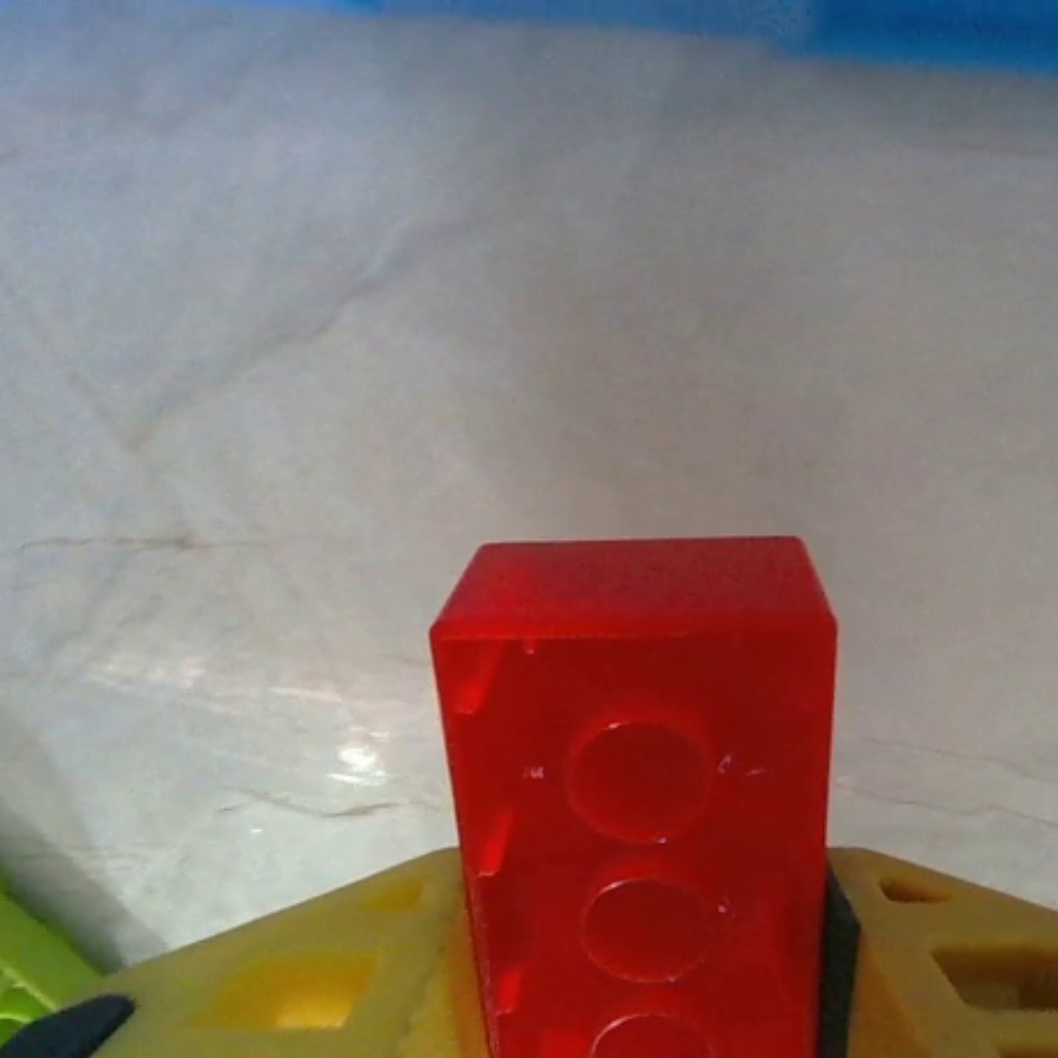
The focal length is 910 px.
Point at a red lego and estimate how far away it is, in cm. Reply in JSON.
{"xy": [636, 687], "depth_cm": 7.3}
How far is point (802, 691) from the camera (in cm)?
7.4
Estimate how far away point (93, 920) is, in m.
0.17
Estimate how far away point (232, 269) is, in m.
0.13
